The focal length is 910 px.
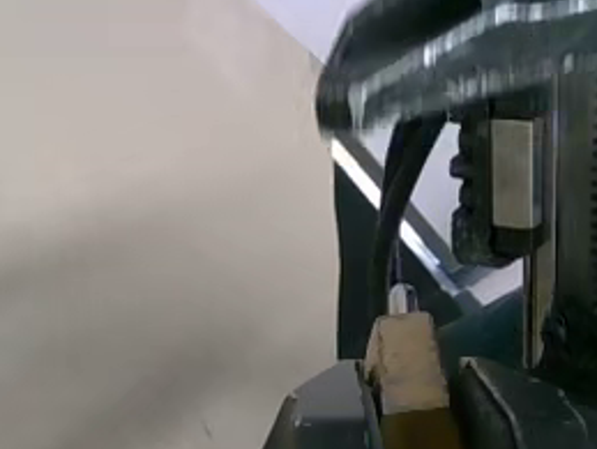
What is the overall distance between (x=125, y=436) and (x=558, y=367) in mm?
144

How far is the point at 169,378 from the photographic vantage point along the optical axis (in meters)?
0.284

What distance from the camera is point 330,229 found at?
43.7cm

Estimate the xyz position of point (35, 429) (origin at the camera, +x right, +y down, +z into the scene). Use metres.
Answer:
(-0.068, 0.053, 0.233)

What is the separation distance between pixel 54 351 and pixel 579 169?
0.168m

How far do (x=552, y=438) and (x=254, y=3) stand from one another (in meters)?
0.498

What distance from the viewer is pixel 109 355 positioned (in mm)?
272

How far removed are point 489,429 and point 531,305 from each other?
7.3 cm

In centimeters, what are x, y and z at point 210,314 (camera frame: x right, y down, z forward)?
(-3.1, 3.2, 32.2)

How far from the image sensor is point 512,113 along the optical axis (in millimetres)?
138

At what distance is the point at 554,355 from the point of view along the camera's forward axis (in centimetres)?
15.1

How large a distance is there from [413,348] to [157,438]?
178 mm

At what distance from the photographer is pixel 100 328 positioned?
0.276 meters

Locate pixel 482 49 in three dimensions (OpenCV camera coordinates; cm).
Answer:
(1.8, -1.7, 8.8)

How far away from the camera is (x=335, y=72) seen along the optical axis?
8.8 cm

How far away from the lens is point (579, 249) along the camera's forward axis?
14.4 centimetres

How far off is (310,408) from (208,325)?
23.6 centimetres

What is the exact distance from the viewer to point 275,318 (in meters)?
0.349
